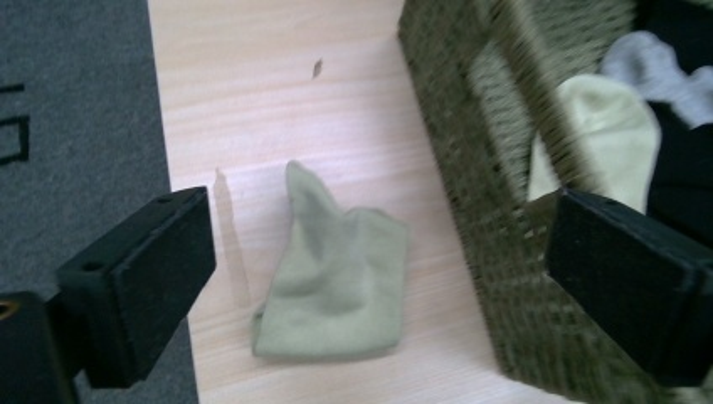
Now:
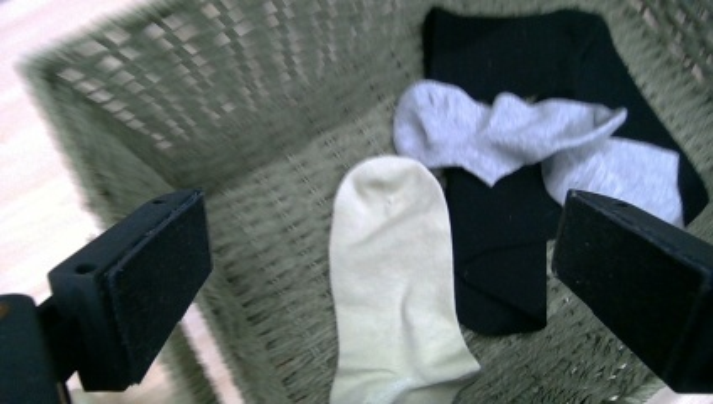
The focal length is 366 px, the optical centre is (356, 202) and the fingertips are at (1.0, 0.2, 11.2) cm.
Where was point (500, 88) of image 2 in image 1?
[701, 62]
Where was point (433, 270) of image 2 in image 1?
[629, 179]
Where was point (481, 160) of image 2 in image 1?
[691, 104]
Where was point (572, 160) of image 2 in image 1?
out of view
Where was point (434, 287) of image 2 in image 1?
[627, 194]
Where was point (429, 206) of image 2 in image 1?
[636, 126]
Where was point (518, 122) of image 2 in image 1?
out of view
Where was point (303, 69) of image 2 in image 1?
out of view
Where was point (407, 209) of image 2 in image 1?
[610, 126]
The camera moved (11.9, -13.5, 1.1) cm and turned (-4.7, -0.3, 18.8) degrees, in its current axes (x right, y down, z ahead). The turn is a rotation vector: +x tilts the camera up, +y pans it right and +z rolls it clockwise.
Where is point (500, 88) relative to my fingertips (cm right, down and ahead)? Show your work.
Match in image 1: (701, 62)
Lens distortion: small
Corrected for the turn = (701, 62) rotated by (4.7, 0.3, -18.8) degrees = (650, -86)
Disparity in y = -86 - 88 = -174 px
Pixels from centre = -86 - 202 = -288 px
Depth = (focal length * move down - pixels from centre * move ahead) / disparity = (366 * (-13.5) - (-288) * 1.1) / (-174) = (-4941 - (-316.8)) / (-174) = -4624.2 / (-174) = 26.6 cm
Right of the camera = (x - centre x) * depth / focal length = (500 - 356) * 26.6 / 366 = 10.5 cm
Down from the camera = (y - centre y) * depth / focal length = (88 - 202) * 26.6 / 366 = -8.3 cm
From the fingertips = (right, down, depth) - fingertips = (10.5, -8.3, 26.6) - (1.0, 0.2, 11.2) = (9.5, -8.5, 15.4) cm
Between the fingers? no
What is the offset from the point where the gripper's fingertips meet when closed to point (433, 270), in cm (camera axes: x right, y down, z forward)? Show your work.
Match in image 1: (629, 179)
Lens distortion: small
Corrected for the turn = (629, 179) rotated by (4.7, 0.3, -18.8) degrees = (610, 60)
Disparity in y = 60 - 270 = -210 px
Pixels from centre = 60 - 202 = -142 px
Depth = (focal length * move down - pixels from centre * move ahead) / disparity = (366 * (-13.5) - (-142) * 1.1) / (-210) = (-4941 - (-156.2)) / (-210) = -4784.8 / (-210) = 22.8 cm
Right of the camera = (x - centre x) * depth / focal length = (433 - 356) * 22.8 / 366 = 4.8 cm
Down from the camera = (y - centre y) * depth / focal length = (270 - 202) * 22.8 / 366 = 4.2 cm
From the fingertips = (right, down, depth) - fingertips = (4.8, 4.2, 22.8) - (1.0, 0.2, 11.2) = (3.8, 4.0, 11.6) cm
Between the fingers? no
